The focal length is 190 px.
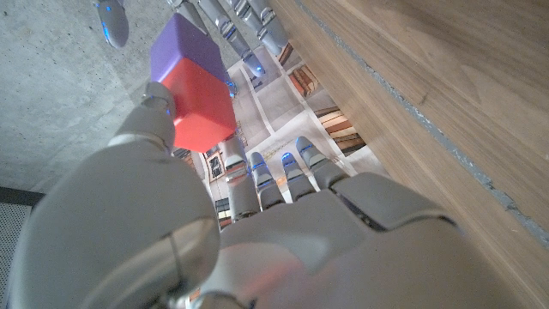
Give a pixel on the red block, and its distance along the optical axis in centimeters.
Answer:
[202, 98], 12.0 centimeters

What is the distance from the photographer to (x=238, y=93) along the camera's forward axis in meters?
0.869

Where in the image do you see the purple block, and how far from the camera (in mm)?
[185, 47], 128 mm

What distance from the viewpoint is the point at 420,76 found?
0.230 meters

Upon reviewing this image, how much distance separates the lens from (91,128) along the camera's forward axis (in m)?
0.913

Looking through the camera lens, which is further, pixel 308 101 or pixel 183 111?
pixel 308 101

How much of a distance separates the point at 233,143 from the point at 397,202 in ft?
0.355

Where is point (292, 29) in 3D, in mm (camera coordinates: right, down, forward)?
(77, -404, 652)

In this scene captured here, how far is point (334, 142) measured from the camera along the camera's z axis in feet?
1.925

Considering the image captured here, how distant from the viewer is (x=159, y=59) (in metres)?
0.134

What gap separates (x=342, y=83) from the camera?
1.568 feet

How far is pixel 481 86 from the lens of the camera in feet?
0.559

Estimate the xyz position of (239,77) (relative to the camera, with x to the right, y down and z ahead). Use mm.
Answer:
(-145, -356, 915)

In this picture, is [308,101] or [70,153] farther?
[70,153]

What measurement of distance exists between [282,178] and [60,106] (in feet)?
3.138

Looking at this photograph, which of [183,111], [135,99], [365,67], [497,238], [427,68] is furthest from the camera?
[135,99]

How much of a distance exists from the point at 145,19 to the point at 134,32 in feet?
0.203

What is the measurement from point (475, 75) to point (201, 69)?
0.762 ft

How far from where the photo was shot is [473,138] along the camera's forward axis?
0.205 meters
